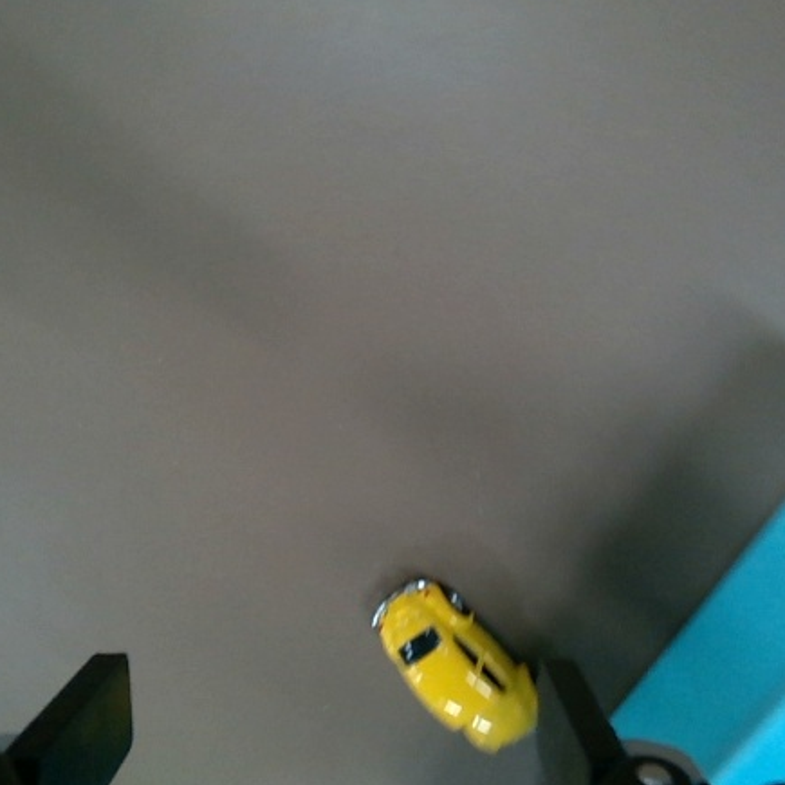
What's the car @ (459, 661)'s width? 5.0 centimeters
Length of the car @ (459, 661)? 10.0 centimeters
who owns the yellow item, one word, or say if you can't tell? unknown
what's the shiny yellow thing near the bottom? a toy car
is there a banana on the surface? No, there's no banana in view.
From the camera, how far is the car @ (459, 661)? 35.4 centimeters
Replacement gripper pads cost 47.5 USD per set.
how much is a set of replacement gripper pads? A set costs 47.5 USD.
